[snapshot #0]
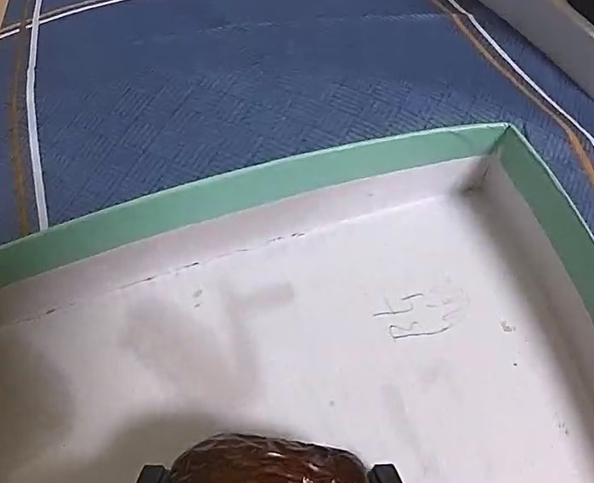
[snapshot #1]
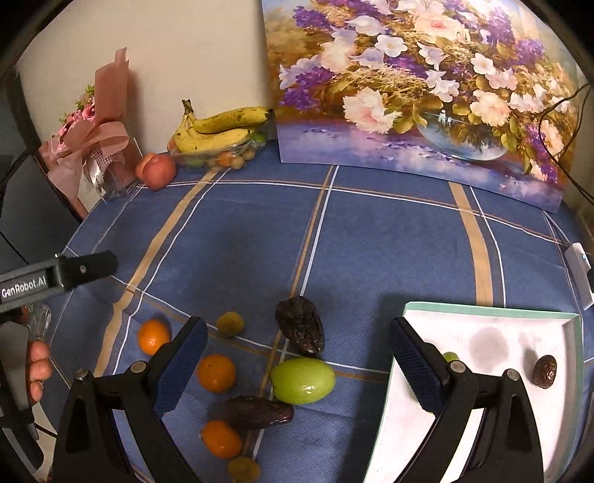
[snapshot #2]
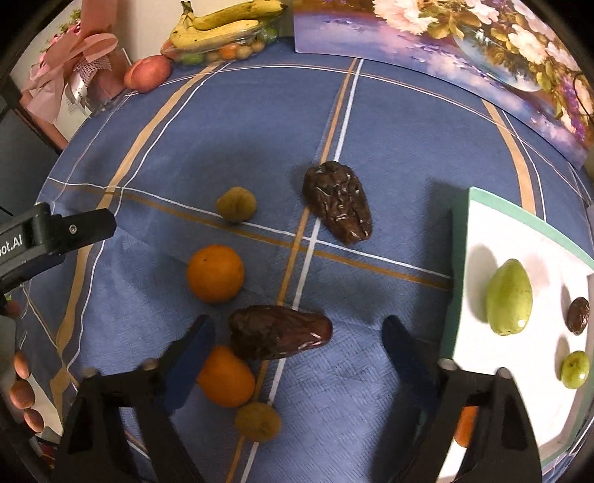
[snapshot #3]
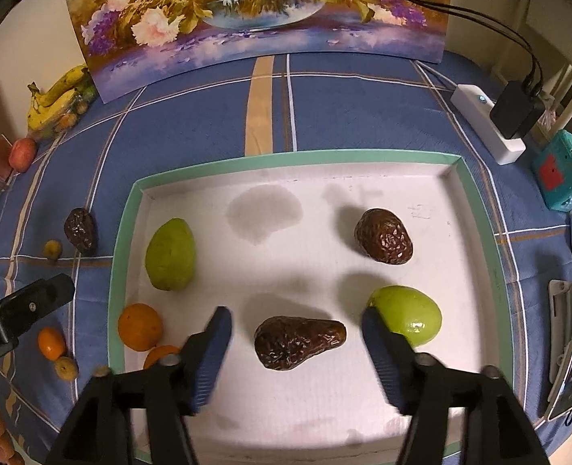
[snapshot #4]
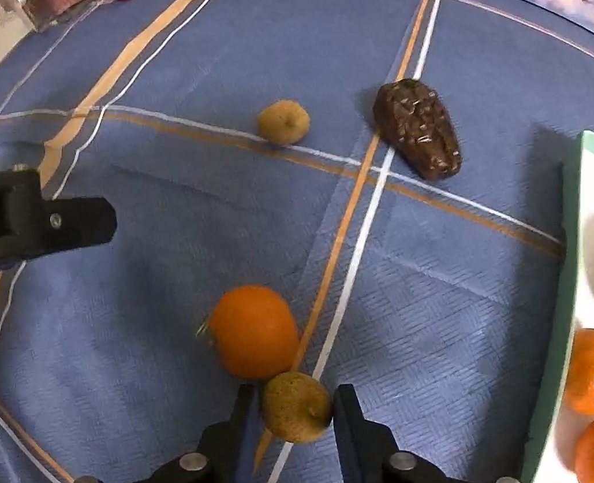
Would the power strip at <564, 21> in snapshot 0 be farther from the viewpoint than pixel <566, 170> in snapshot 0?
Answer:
yes
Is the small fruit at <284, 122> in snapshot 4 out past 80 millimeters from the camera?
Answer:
yes
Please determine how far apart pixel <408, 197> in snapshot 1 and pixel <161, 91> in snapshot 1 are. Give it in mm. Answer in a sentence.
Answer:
The 3D distance between pixel <408, 197> in snapshot 1 and pixel <161, 91> in snapshot 1 comes to 588 millimeters.
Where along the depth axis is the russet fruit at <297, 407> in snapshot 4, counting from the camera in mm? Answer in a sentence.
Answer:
The camera's distance to the russet fruit at <297, 407> in snapshot 4 comes out to 108 millimeters.
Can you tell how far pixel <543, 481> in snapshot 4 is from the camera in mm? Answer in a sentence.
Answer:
Looking through the camera, pixel <543, 481> in snapshot 4 is about 99 millimeters away.
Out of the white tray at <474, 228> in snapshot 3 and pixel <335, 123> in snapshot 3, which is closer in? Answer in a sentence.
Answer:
Comparing the white tray at <474, 228> in snapshot 3 with pixel <335, 123> in snapshot 3, the nearer to the camera is the white tray at <474, 228> in snapshot 3.
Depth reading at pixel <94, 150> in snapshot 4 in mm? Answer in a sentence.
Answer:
The estimated depth of pixel <94, 150> in snapshot 4 from the camera is 214 millimeters.
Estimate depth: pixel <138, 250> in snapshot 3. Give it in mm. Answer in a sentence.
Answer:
Measured from the camera, pixel <138, 250> in snapshot 3 is 189 millimeters away.
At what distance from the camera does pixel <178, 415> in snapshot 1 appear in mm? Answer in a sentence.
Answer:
Pixel <178, 415> in snapshot 1 sits 163 millimeters from the camera.
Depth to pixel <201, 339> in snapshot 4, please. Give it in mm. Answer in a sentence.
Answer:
The z-distance from the camera to pixel <201, 339> in snapshot 4 is 149 millimeters.
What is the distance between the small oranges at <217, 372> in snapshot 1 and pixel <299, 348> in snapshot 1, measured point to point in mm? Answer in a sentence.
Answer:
The small oranges at <217, 372> in snapshot 1 and pixel <299, 348> in snapshot 1 sit about 76 millimeters from each other.
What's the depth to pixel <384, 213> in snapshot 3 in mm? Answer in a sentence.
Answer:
Relative to the camera, pixel <384, 213> in snapshot 3 sits at a depth of 158 millimeters.
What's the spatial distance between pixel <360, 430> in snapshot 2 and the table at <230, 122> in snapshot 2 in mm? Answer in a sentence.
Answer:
Pixel <360, 430> in snapshot 2 and the table at <230, 122> in snapshot 2 are 278 millimeters apart.
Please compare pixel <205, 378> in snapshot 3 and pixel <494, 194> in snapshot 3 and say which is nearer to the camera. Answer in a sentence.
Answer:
Between pixel <205, 378> in snapshot 3 and pixel <494, 194> in snapshot 3, the one that comes first in depth is pixel <205, 378> in snapshot 3.
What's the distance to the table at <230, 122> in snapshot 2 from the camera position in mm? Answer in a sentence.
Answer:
The table at <230, 122> in snapshot 2 sits 194 millimeters from the camera.
